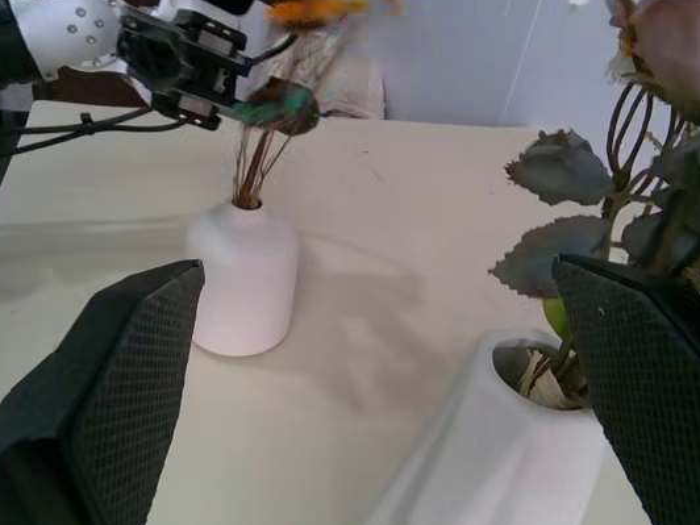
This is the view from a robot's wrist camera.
<question>How far from the camera would you say the surface at (126, 42) is in centimetres? Digits only.</question>
<answer>24.2</answer>
<question>What's the straight distance from the surface at (126, 42) over to the surface at (688, 54) in centimetres? Digits only.</question>
<answer>23.1</answer>
<question>Which has the lower depth value, the surface at (233, 358) or the surface at (126, 490)?</question>
<answer>surface at (126, 490)</answer>
<question>Next: the surface at (390, 292) or the surface at (54, 399), which is closer to the camera?</question>
<answer>surface at (54, 399)</answer>
